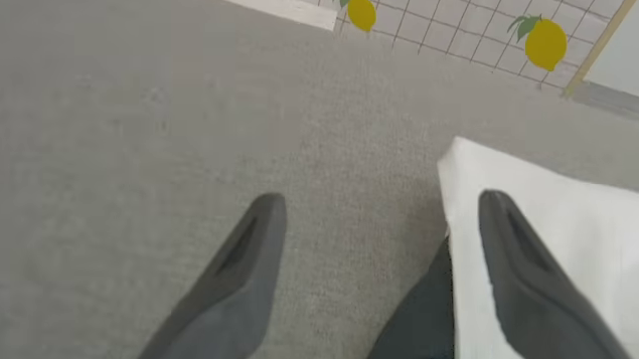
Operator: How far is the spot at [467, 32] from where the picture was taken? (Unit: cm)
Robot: Approximately 83.2 centimeters.
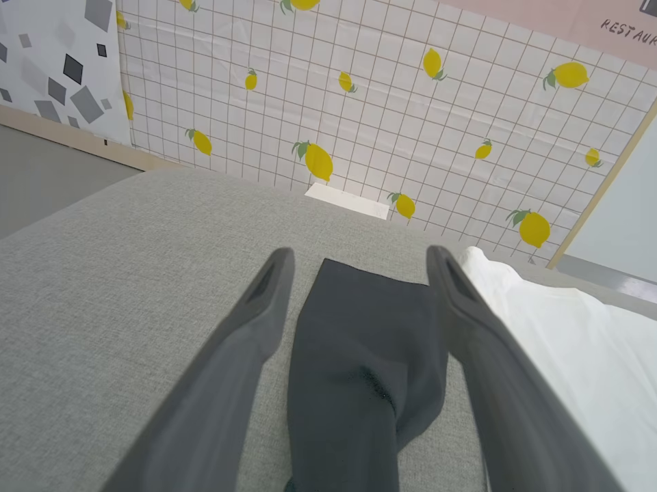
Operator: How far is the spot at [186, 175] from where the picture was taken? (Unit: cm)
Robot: Approximately 39.9 centimeters.
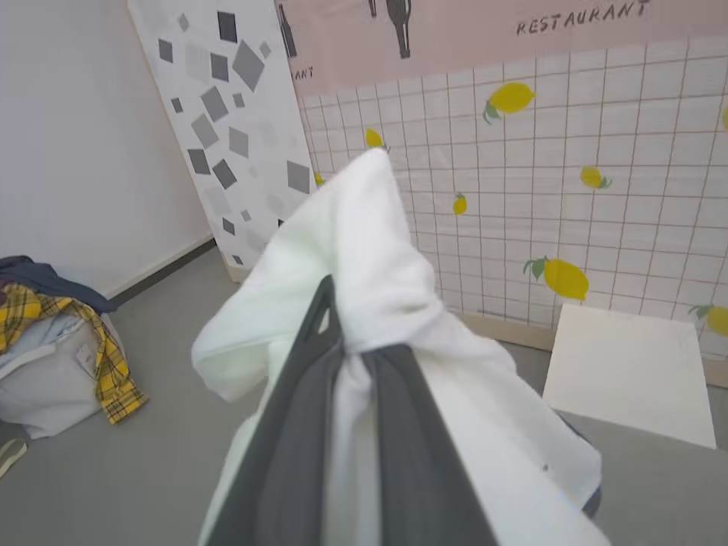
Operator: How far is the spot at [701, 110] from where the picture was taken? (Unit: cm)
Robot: Approximately 52.9 centimeters.
